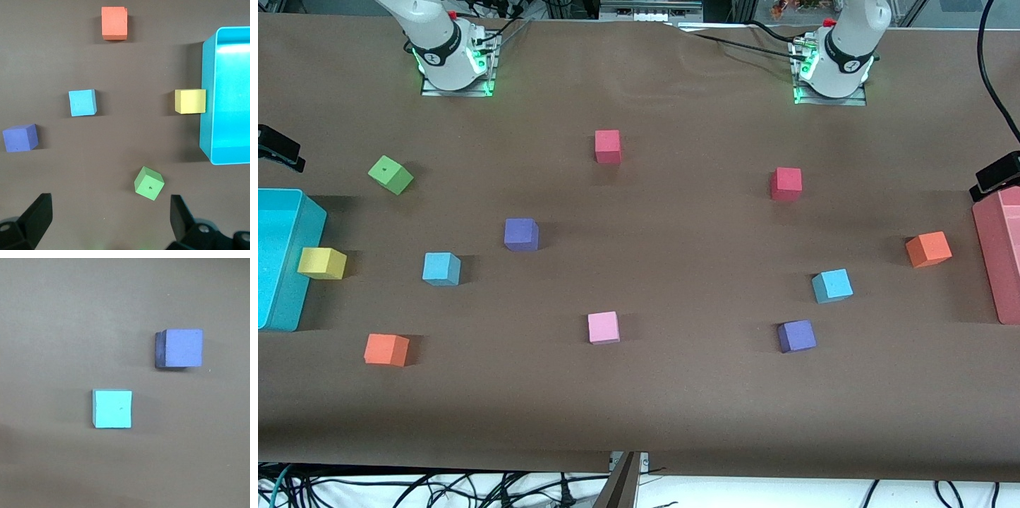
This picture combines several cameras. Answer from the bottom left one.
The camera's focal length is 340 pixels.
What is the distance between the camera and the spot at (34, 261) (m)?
0.565
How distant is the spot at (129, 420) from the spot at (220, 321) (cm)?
24.4
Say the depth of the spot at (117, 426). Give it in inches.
21.4
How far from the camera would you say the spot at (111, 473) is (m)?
0.605
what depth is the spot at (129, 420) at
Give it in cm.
54.7
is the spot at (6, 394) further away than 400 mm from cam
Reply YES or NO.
YES
